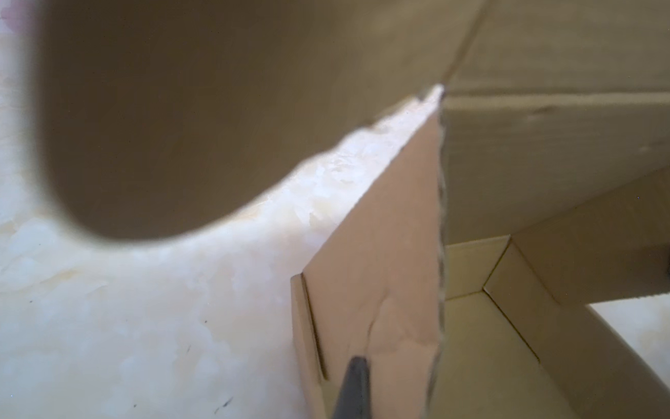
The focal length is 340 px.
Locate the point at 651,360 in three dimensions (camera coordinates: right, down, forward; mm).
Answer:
(225, 99, 232)

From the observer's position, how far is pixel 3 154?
297mm

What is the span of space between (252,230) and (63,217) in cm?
12.5

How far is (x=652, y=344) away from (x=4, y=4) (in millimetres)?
744

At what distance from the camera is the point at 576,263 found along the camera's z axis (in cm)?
18.5

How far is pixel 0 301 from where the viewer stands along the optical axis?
0.22m

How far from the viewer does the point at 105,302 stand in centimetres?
22.3

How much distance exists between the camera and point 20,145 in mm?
306

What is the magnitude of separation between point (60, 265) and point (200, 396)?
4.91 inches

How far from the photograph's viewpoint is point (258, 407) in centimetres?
19.3

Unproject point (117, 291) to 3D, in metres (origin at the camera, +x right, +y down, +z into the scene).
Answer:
(-0.132, 0.045, 0.229)

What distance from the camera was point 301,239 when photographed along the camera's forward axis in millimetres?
272

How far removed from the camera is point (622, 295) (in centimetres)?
16.8

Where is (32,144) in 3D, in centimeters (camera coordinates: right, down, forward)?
(-19.8, -4.2, 24.5)

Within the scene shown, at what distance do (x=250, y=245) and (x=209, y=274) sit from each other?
3.3 cm

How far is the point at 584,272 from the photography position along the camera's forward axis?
183 millimetres
